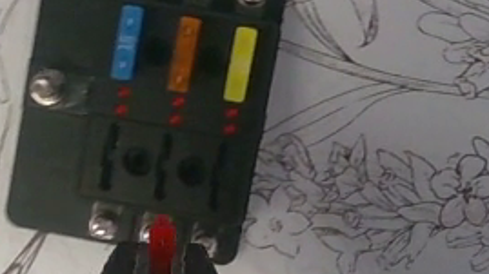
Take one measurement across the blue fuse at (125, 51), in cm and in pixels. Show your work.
Actual size ≈ 2.0 cm
Edge pixels: (120, 80), (134, 6)
Size in pixels = sqrt((134 - 120)^2 + (80 - 6)^2) = 75 px
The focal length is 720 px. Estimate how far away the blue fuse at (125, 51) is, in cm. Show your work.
Depth = focal length * actual size / size in pixels = 720 * 2.0 / 75 = 19.2 cm
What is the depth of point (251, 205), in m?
0.216
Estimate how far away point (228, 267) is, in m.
0.218
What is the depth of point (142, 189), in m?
0.197
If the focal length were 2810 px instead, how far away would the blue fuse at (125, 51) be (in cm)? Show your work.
Depth = focal length * actual size / size in pixels = 2810 * 2.0 / 75 = 74.9 cm
